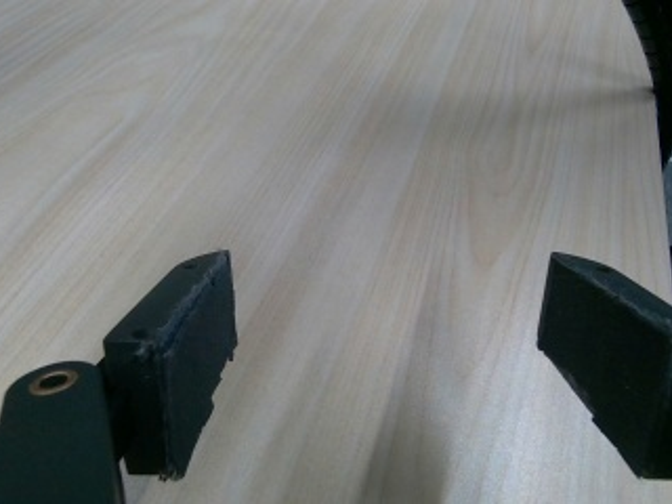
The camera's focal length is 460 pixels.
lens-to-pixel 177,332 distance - 7.1 cm
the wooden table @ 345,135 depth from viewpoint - 19.9 cm
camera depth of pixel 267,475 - 12.0 cm
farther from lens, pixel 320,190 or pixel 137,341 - Pixel 320,190
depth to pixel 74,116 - 19.6 cm
